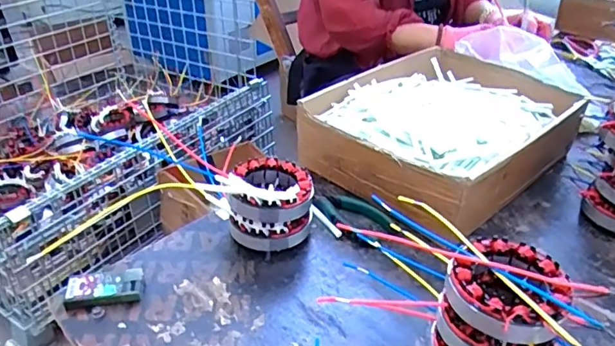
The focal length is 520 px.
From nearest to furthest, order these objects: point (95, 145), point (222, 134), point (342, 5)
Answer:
point (342, 5)
point (95, 145)
point (222, 134)

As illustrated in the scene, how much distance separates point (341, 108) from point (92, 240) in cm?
70.1

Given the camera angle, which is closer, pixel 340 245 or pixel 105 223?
pixel 340 245

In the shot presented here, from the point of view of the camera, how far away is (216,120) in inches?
51.50

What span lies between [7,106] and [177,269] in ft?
4.077

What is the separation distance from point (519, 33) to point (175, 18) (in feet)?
3.402

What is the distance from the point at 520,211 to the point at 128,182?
2.651 ft

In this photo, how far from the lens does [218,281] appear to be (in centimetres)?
49.5

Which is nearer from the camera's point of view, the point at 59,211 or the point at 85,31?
the point at 59,211

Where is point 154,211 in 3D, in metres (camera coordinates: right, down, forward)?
(-0.346, 0.086, 1.163)

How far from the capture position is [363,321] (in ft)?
1.510

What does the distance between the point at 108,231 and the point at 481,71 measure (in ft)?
2.689

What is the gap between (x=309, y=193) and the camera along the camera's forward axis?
519mm

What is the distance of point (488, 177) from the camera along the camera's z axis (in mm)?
518

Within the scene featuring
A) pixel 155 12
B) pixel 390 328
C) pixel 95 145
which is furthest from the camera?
pixel 155 12

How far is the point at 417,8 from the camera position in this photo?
1.039 metres

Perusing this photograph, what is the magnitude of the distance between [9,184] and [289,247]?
0.945 m

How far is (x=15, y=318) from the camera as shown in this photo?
103.8 centimetres

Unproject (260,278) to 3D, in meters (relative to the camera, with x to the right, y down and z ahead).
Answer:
(-0.046, 0.103, 0.503)

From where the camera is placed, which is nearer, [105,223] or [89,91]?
[105,223]

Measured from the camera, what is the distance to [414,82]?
2.410ft

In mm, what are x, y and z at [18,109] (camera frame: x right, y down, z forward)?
(-845, -185, 1505)

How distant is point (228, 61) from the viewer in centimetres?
145.0
